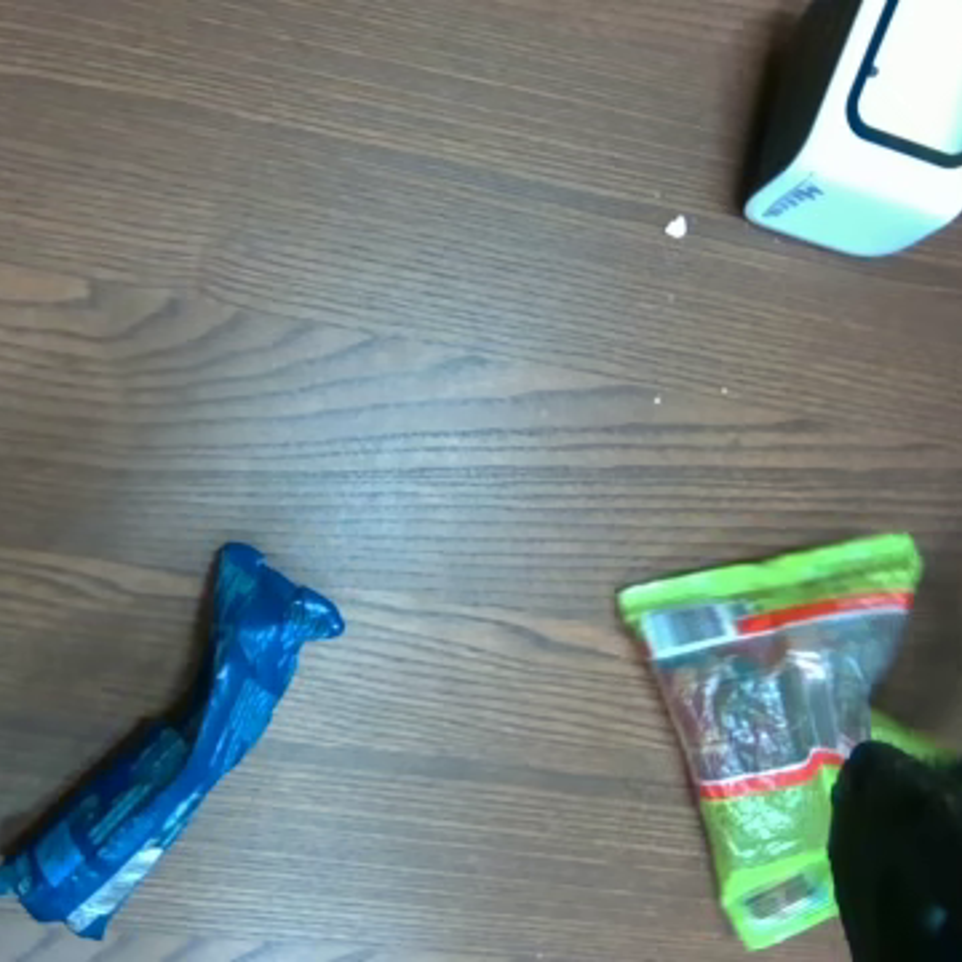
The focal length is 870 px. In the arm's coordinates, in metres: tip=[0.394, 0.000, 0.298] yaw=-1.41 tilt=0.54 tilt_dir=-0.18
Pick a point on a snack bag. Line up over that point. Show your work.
Snack bag: at (770, 637)
Where the gripper would land: (234, 594)
Error right in the picture ≈ 0.269 m
Error up in the picture ≈ -0.025 m
Picture right, in the arm's axes = (cos(yaw), sin(yaw)) = (cos(-1.41), sin(-1.41)) = (0.160, -0.987)
Picture up, in the arm's axes = (-sin(yaw), cos(yaw)) = (0.987, 0.160)
Move = error right * picture right + error up * picture up = 0.269 * (0.160, -0.987) + (-0.025) * (0.987, 0.160) = (0.018, -0.270) m
New position = tip + move = (0.394, 0.000) + (0.018, -0.270) = (0.412, -0.270) m
Length of the move = sqrt(0.018^2 + (-0.270)^2) = 0.271 m
Lined up to begin with (within 0.02 m)? 0.271 >= 0.02, so no
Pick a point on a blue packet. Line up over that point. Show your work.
Blue packet: at (81, 864)
Where the gripper would land: (234, 594)
Error right in the picture ≈ -0.059 m
Error up in the picture ≈ -0.106 m
Picture right, in the arm's axes = (cos(yaw), sin(yaw)) = (cos(-1.41), sin(-1.41)) = (0.160, -0.987)
Picture up, in the arm's axes = (-sin(yaw), cos(yaw)) = (0.987, 0.160)
Move = error right * picture right + error up * picture up = -0.059 * (0.160, -0.987) + (-0.106) * (0.987, 0.160) = (-0.114, 0.041) m
New position = tip + move = (0.394, 0.000) + (-0.114, 0.041) = (0.280, 0.041) m
Length of the move = sqrt((-0.114)^2 + 0.041^2) = 0.121 m
Lined up to begin with (within 0.02 m)? 0.121 >= 0.02, so no
